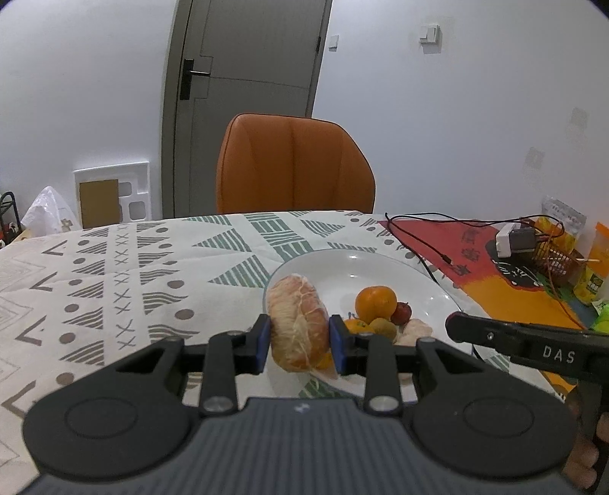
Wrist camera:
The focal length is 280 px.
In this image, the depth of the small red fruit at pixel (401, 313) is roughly 28.0cm.
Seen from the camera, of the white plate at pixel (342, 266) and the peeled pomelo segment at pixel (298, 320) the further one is the white plate.
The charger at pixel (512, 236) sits 50.0cm from the camera.
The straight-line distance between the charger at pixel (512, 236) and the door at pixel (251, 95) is 146.5cm.
